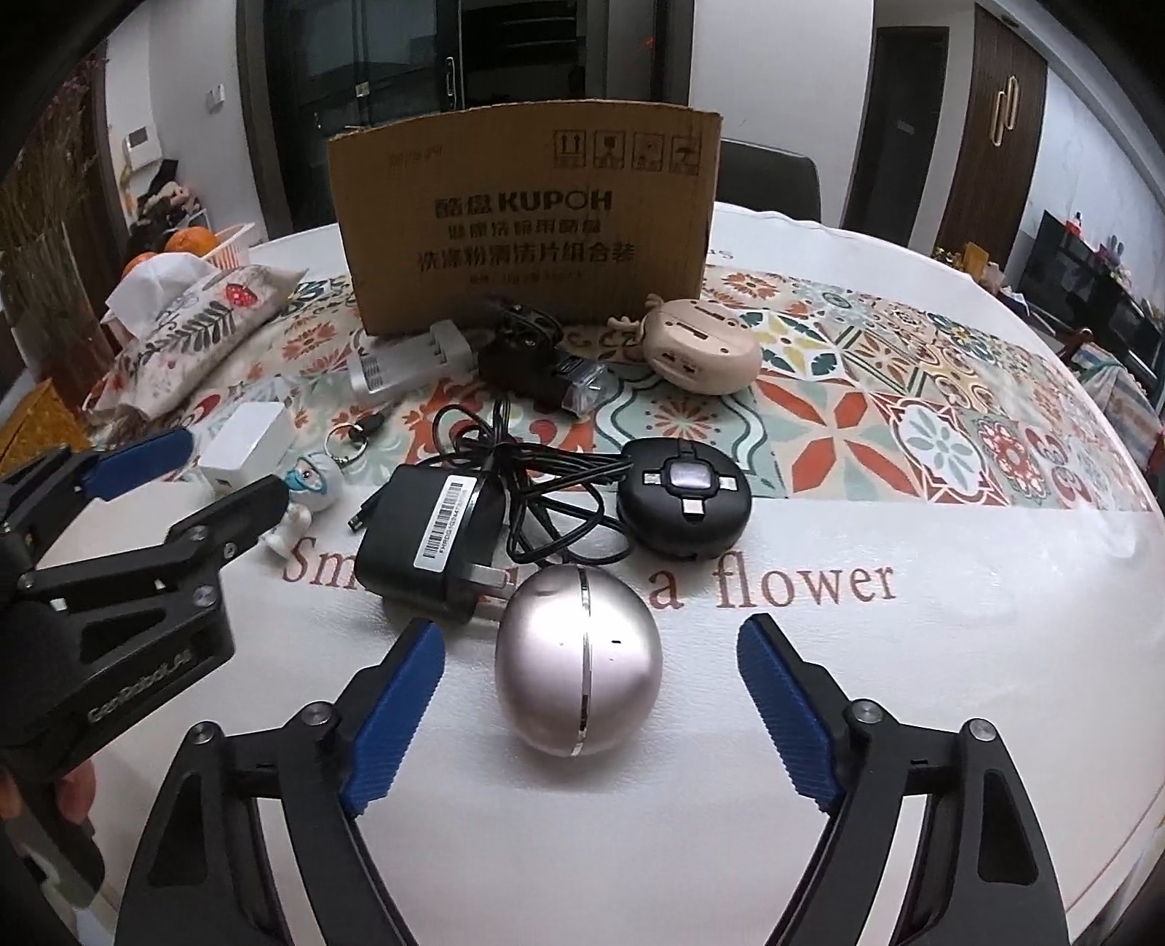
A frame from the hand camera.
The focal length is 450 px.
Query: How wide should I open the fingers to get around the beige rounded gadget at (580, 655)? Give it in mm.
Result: 49
